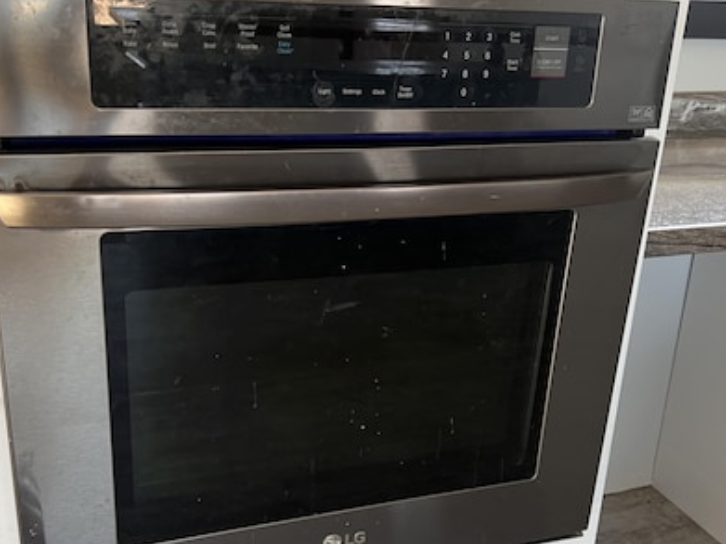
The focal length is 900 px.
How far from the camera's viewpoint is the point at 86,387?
863 mm

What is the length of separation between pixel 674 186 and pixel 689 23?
0.47m

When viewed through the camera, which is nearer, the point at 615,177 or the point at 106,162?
the point at 106,162

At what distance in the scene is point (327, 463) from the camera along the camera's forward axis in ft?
3.33

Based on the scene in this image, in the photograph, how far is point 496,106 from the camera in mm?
910

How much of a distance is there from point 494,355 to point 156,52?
1.66 feet

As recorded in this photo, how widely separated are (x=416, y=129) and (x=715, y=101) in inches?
43.7

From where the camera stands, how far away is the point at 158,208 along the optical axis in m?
0.80

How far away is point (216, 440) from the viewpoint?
3.13ft

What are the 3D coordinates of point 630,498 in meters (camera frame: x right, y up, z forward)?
(0.61, -0.52, 2.03)

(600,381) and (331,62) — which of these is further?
(600,381)

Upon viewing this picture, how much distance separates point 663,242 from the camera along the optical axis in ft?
3.73

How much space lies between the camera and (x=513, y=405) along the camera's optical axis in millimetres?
1074

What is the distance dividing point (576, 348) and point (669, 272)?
0.90 m

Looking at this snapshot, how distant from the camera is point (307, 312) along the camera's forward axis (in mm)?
927

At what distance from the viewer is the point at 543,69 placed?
3.00 ft

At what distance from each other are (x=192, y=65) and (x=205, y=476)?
1.42ft

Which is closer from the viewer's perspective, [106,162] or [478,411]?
[106,162]

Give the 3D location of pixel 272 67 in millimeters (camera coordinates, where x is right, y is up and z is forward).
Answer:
(-82, 184, 818)

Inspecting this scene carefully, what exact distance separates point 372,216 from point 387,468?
331 mm

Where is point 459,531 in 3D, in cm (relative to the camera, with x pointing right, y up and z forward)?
(12, -32, 111)
